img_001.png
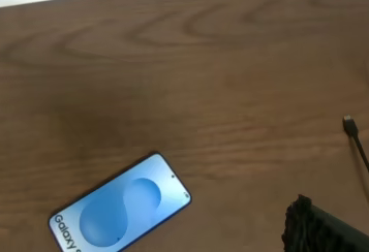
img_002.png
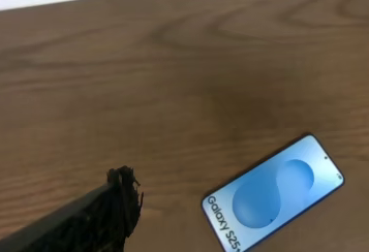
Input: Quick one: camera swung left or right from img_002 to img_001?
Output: right
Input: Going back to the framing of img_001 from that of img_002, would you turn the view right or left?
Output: right
